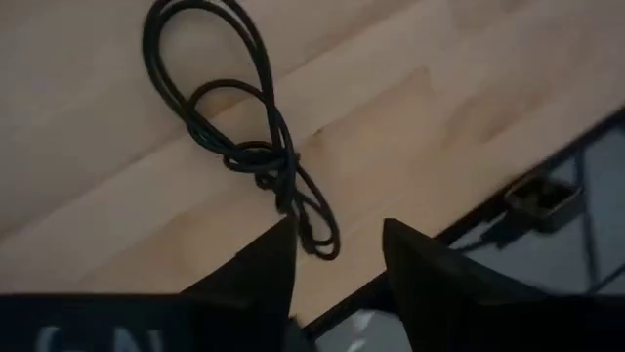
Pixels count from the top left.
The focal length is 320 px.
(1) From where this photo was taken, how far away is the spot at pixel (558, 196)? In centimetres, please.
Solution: 28.1 centimetres.
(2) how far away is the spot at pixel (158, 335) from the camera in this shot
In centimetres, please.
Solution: 3.4 centimetres.
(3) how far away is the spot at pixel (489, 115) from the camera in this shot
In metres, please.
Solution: 0.292 metres.
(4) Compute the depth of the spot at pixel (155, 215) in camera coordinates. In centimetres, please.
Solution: 22.9 centimetres.
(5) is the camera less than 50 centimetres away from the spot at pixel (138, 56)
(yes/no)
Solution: Yes.
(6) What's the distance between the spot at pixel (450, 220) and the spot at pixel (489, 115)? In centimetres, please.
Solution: 10.6 centimetres.
